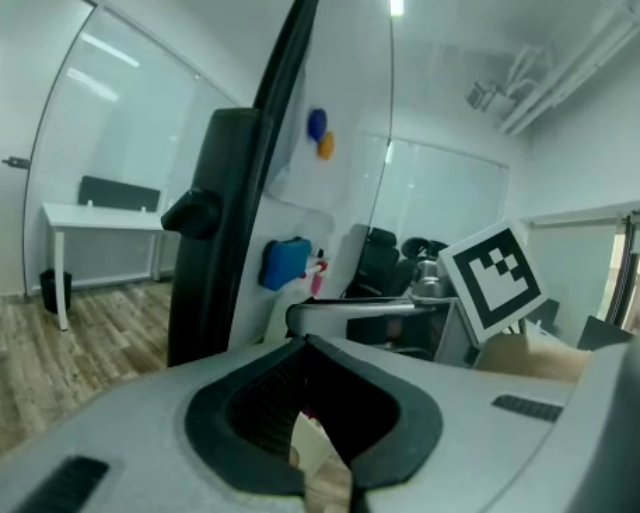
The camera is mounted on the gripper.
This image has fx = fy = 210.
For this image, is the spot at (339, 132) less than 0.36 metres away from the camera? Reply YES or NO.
YES

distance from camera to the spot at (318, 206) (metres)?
around 0.233 metres

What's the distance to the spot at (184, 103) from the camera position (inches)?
around 63.2 inches

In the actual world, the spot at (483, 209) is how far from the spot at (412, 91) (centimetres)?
around 173.5 centimetres

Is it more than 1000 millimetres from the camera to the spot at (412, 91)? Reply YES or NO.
YES

